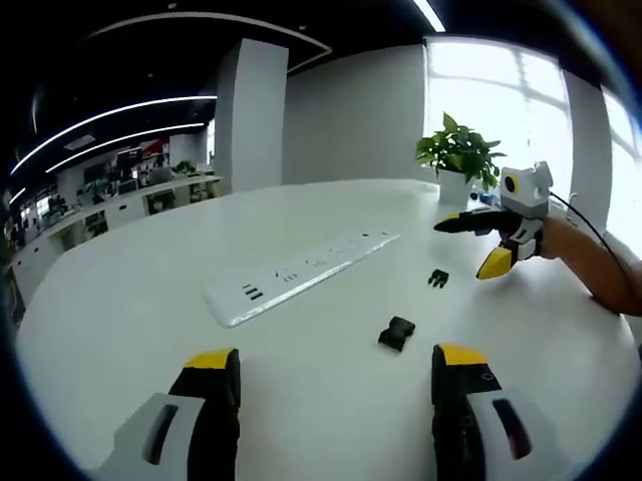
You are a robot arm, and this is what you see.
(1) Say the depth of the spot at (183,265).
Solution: 23.1 centimetres
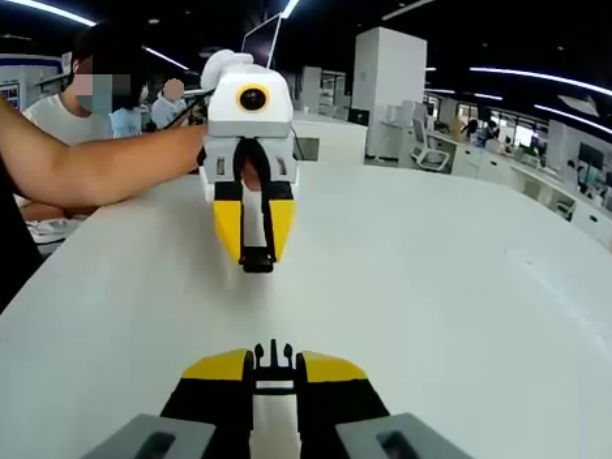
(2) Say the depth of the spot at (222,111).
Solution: 21.7 centimetres
